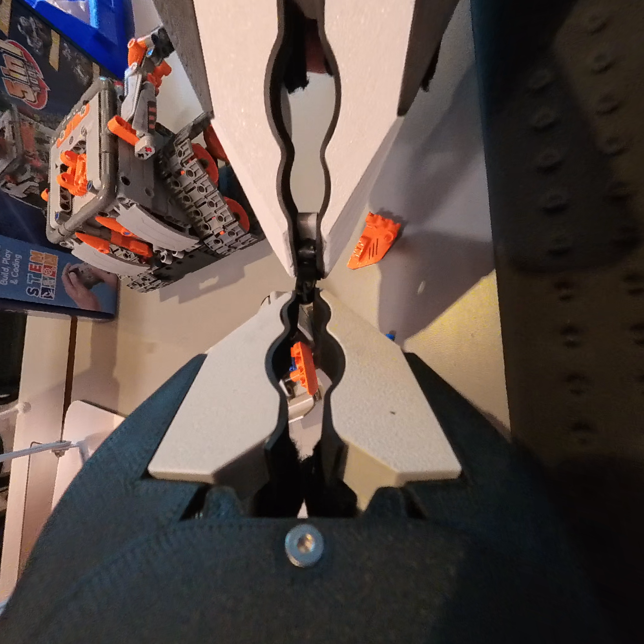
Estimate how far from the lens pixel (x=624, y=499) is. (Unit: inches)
Maybe 5 in.
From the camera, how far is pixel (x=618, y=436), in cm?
Estimated at 14 cm.
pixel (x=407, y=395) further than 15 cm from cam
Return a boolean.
False
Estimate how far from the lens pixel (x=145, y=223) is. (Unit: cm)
About 21 cm.
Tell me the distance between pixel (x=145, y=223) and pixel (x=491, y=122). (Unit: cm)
I get 22 cm.
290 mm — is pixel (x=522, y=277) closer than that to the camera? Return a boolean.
True
